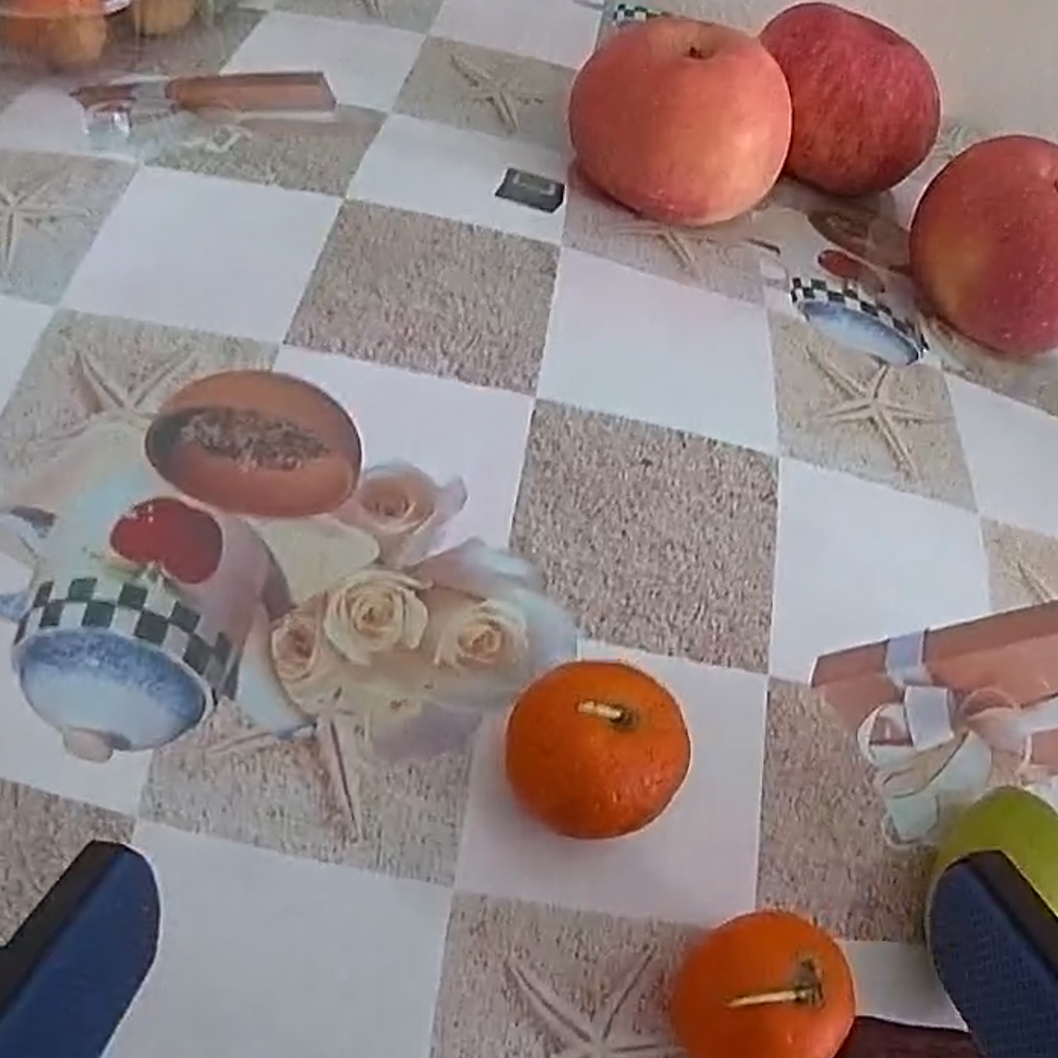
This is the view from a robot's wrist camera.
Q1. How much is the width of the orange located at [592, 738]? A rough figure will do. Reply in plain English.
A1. The physical width of the orange located at [592, 738] comes out to 3 centimetres.

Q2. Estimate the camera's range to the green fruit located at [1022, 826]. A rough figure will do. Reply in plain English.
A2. The camera is separated from the green fruit located at [1022, 826] by 18 centimetres.

